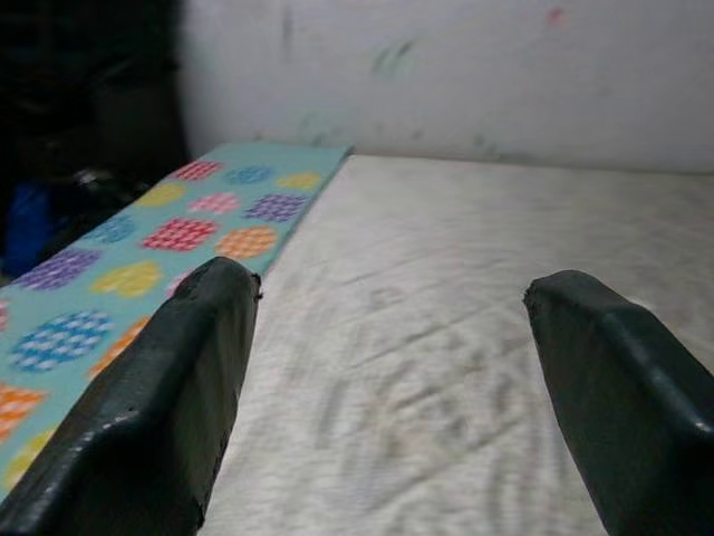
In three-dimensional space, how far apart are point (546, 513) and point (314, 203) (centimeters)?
It comes to 82.2 cm.
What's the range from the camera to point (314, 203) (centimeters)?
Its depth is about 111.8 cm.
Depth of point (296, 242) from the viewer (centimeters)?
It's about 95.0 cm away.
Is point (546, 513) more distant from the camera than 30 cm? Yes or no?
Yes
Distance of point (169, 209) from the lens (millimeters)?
1087 mm or so.
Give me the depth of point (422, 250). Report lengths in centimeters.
It's about 91.3 cm away.
